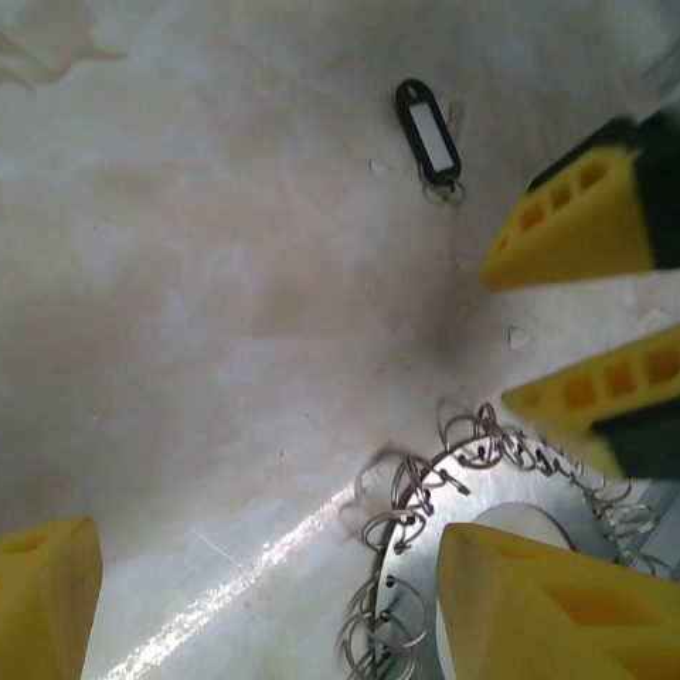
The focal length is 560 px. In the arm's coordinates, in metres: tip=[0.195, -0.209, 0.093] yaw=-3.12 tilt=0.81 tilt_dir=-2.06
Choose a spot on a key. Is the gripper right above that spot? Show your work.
Key: pixel (428, 131)
Spot straight below the gripper: (142, 514)
Offset right in the picture ≈ 0.114 m
Offset up in the picture ≈ 0.159 m
Picture right, in the arm's axes = (cos(yaw), sin(yaw)) = (cos(-3.12), sin(-3.12)) = (-1.000, -0.022)
Picture up, in the arm's axes = (-sin(yaw), cos(yaw)) = (0.022, -1.000)
Move = offset right · picture right + offset up · picture up = 0.114 · (-1.000, -0.022) + 0.159 · (0.022, -1.000) = (-0.111, -0.162) m
Target = tip + move = (0.195, -0.209) + (-0.111, -0.162) = (0.084, -0.371) m
Distance to move = √((-0.111)² + (-0.162)²) = 0.196 m
Lined up (within 0.02 m)? 0.196 ≥ 0.02, so no
